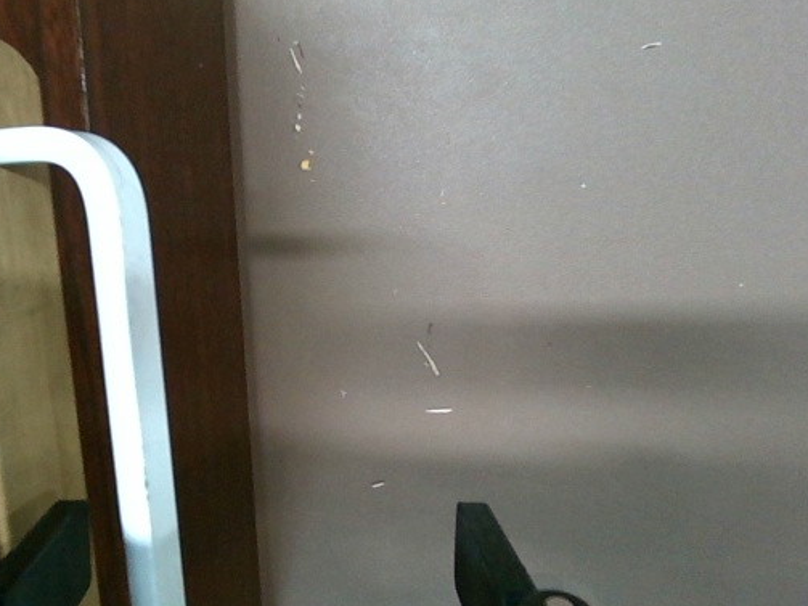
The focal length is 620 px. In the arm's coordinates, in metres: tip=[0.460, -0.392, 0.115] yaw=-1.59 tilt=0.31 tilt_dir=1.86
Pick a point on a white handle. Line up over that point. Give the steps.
White handle: pixel (106, 179)
Going straight down, the gripper lands at: (370, 370)
Error right in the picture ~ -0.024 m
Error up in the picture ~ 0.090 m
Picture right, in the arm's axes = (cos(yaw), sin(yaw)) = (cos(-1.59), sin(-1.59)) = (-0.019, -1.000)
Picture up, in the arm's axes = (-sin(yaw), cos(yaw)) = (1.000, -0.019)
Move = error right * picture right + error up * picture up = -0.024 * (-0.019, -1.000) + 0.090 * (1.000, -0.019) = (0.090, 0.022) m
Target = tip + move = (0.460, -0.392) + (0.090, 0.022) = (0.550, -0.370) m
Length of the move = sqrt(0.090**2 + 0.022**2) = 0.093 m
Lined up before moving (within 0.02 m)? 0.093 >= 0.02, so no
